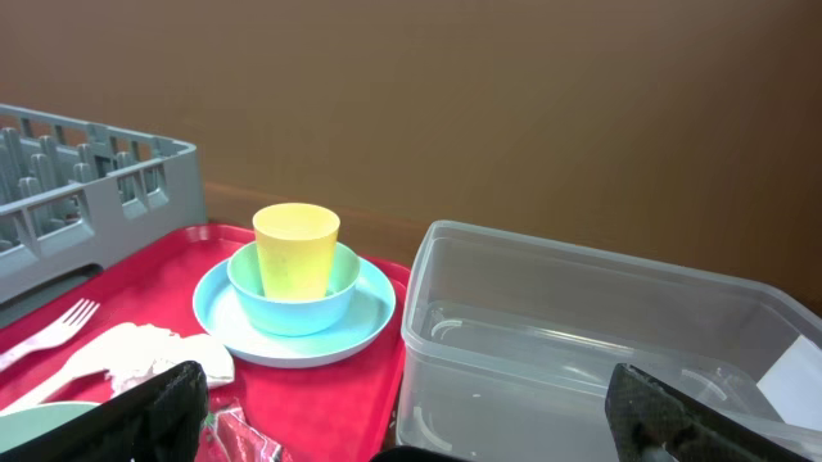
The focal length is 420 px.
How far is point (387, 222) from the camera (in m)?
0.618
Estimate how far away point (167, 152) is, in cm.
51.3
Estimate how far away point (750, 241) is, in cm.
56.2
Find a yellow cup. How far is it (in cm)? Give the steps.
Position in the image: (296, 226)
Edges: (257, 251), (334, 251)
Size in the image = 334 - 257 = 77 px
Real size ≈ 6.4 cm
Depth = focal length · real size / size in the image = 420 · 6.4 / 77 = 34.9 cm
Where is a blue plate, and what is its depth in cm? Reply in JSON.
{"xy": [312, 350], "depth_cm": 34.3}
